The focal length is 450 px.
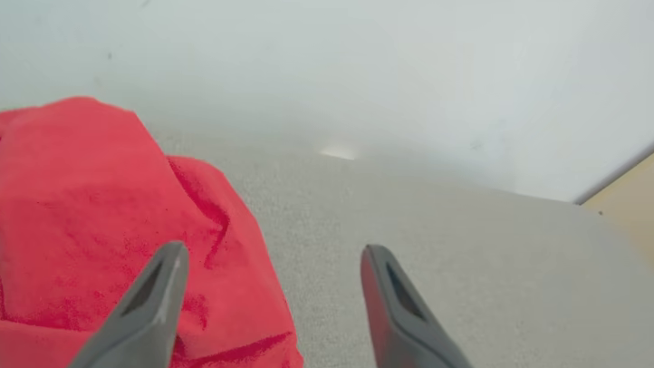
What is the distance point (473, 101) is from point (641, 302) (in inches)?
14.50

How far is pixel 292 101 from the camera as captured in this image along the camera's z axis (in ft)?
2.259

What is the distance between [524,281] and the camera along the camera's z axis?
0.520m

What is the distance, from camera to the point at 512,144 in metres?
0.831

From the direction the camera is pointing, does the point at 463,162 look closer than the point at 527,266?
No

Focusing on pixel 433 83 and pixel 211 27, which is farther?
pixel 433 83

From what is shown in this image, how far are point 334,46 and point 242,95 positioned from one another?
14.9 cm

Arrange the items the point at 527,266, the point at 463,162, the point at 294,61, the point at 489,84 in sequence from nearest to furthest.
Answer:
the point at 527,266
the point at 294,61
the point at 489,84
the point at 463,162

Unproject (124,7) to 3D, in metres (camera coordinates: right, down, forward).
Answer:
(-0.247, -0.214, 0.538)

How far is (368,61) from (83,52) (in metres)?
0.385

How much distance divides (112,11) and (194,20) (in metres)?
0.098

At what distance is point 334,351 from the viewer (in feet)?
1.102

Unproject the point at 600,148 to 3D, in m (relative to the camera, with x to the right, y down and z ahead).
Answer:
(0.501, -0.064, 0.877)

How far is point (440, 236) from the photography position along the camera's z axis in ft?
1.649

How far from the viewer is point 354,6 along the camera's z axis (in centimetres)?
60.2

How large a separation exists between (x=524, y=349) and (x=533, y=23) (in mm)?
455

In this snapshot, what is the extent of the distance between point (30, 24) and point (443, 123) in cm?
61.2

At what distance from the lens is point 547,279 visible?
54.2 centimetres

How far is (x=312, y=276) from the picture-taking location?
0.380m

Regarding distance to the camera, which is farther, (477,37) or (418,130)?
(418,130)

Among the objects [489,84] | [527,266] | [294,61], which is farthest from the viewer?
[489,84]

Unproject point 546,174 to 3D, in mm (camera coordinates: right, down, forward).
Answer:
(419, -16, 903)

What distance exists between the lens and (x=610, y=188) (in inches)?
37.03
